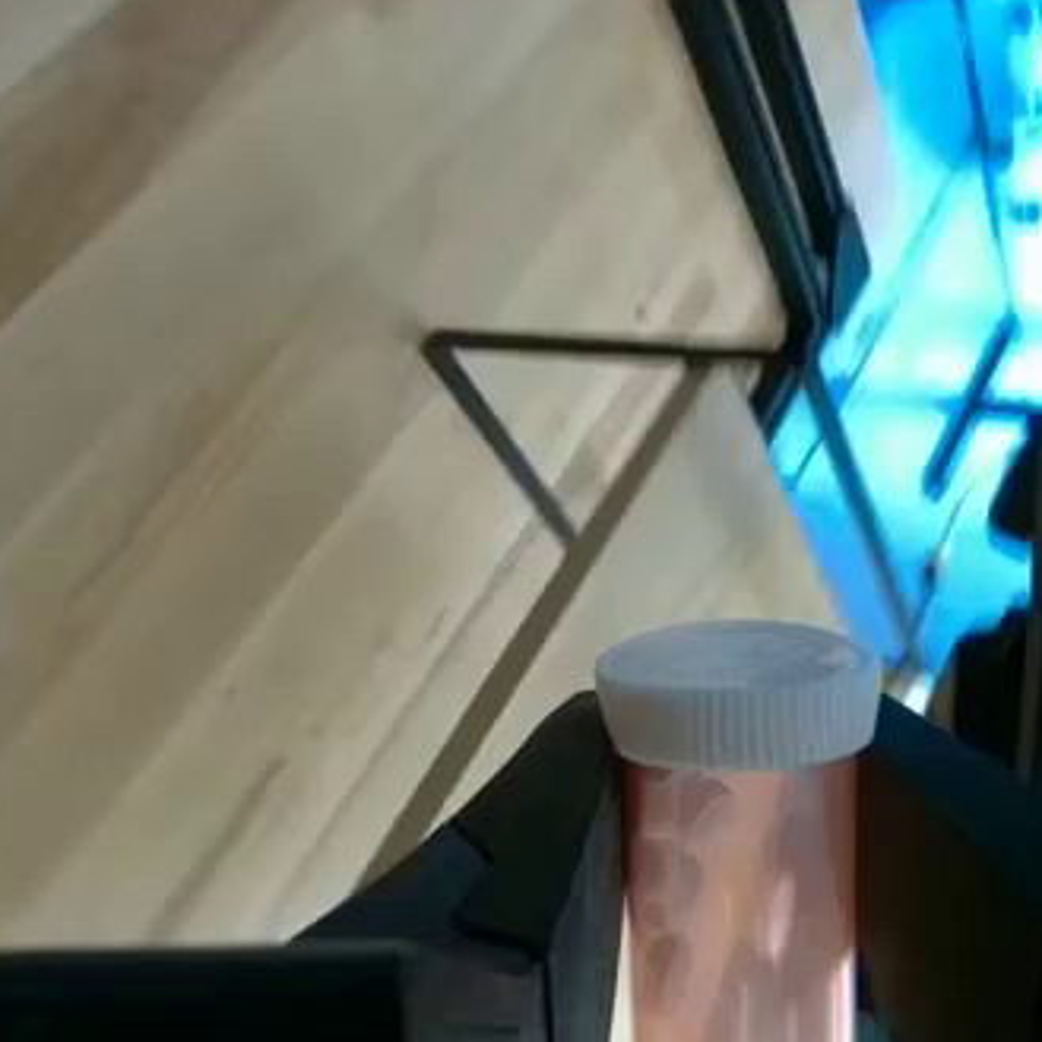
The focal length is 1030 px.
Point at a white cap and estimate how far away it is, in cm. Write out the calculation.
Location: (736, 695)
Endpoints: (600, 699), (878, 689)
Apparent size = √((878 − 600)² + (699 − 689)²) = 278 px
Real size ≈ 2.4 cm
Depth = focal length × real size ÷ apparent size = 1030 × 2.4 ÷ 278 = 8.9 cm
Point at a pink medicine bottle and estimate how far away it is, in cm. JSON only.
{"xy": [723, 847], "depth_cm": 8.8}
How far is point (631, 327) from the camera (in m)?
0.545
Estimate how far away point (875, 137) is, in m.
0.714
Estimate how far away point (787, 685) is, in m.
0.087
